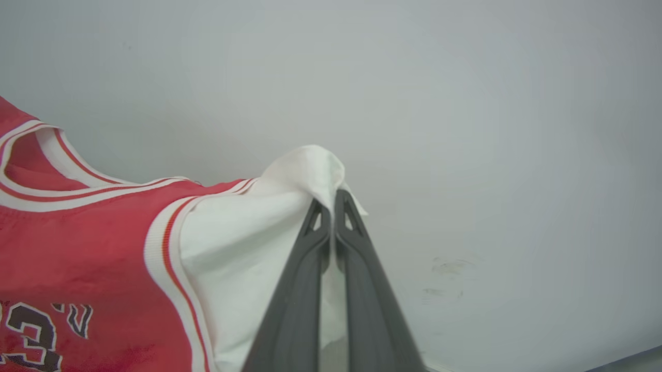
Need the closer of the point at (86, 149) and the point at (255, 65) to the camera. Answer: the point at (255, 65)
Which one is closer to the lens, the point at (594, 32) or the point at (606, 147), in this image? Answer: the point at (594, 32)
please estimate depth for the point at (501, 291) Answer: about 54.8 centimeters
